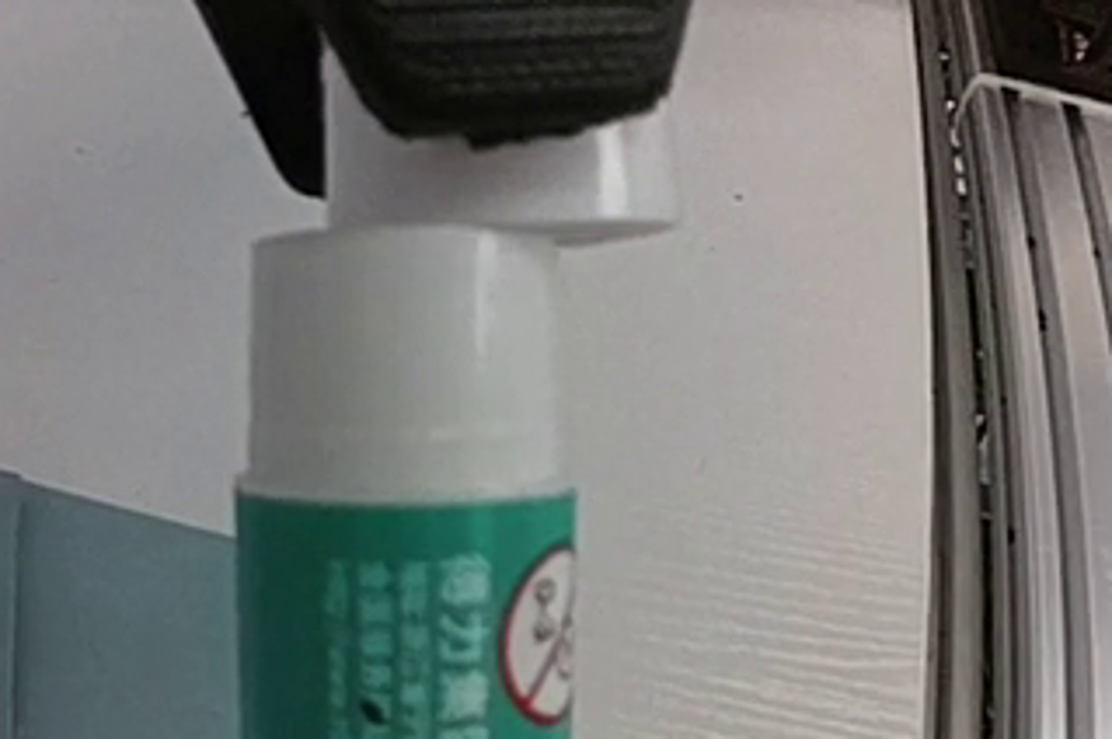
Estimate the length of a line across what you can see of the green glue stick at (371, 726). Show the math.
Real span ≈ 1.8 cm
Endpoints: (245, 726), (569, 726)
Span in the image = 569 - 245 = 324 px
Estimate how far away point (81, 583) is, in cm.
32.1
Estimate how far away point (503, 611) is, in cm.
6.0
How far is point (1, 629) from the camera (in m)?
0.312
